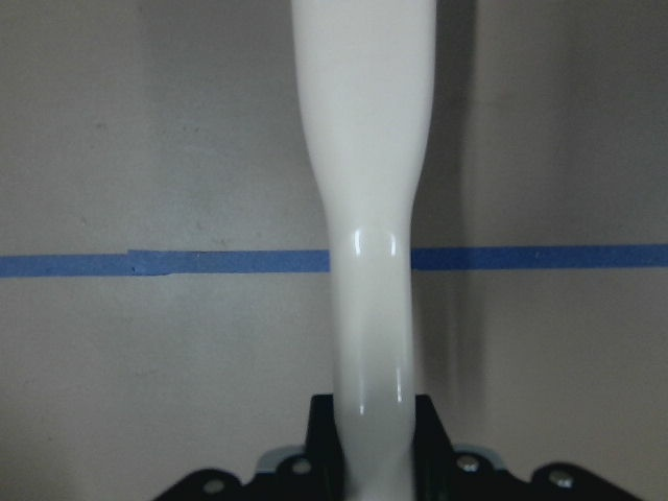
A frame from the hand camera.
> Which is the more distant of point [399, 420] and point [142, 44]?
Point [142, 44]
